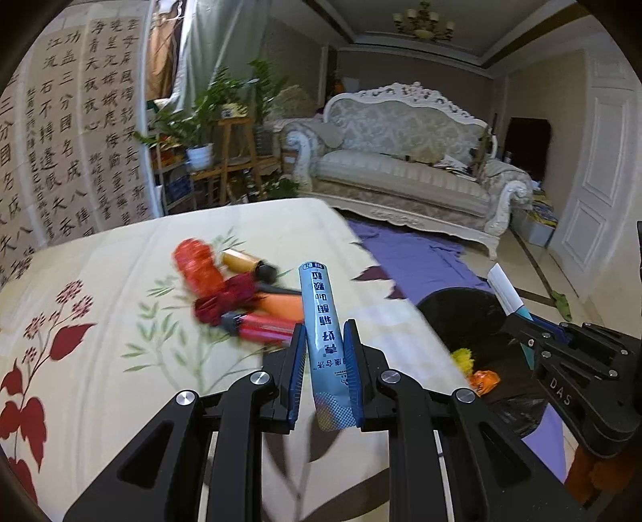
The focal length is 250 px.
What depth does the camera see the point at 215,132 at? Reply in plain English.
The estimated depth of the point at 215,132 from the camera is 1.175 meters.
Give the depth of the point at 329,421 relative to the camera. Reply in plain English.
The point at 329,421 is at a depth of 0.091 meters.
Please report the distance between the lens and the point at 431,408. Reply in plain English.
From the viewpoint of this photo, the point at 431,408 is 0.065 meters away.
